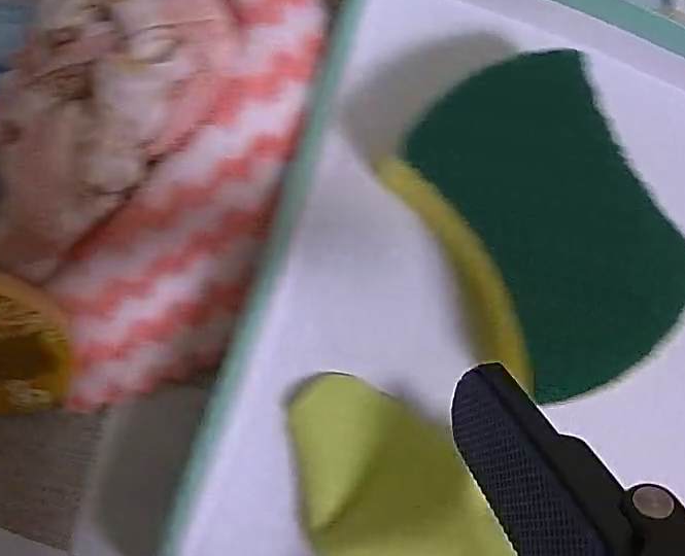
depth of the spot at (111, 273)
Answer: 6.4 inches.
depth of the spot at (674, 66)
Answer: 8.5 inches.
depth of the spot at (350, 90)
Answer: 8.0 inches.
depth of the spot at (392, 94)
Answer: 8.1 inches.
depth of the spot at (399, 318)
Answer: 7.6 inches.
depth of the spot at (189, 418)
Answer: 7.1 inches.
